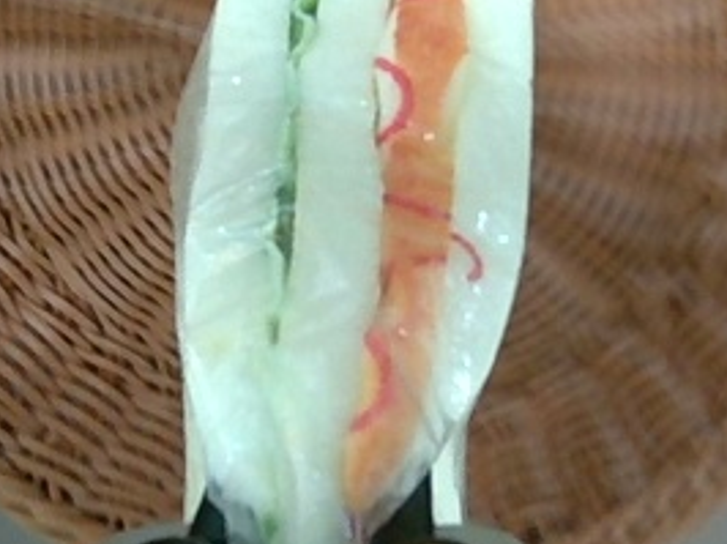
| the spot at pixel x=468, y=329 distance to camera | 14.9 cm |
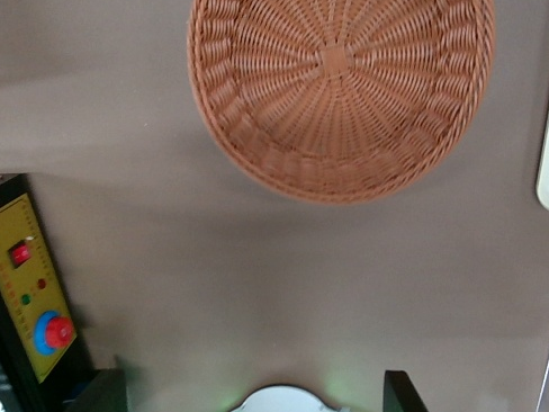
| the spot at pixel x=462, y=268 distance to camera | 56.2 cm |
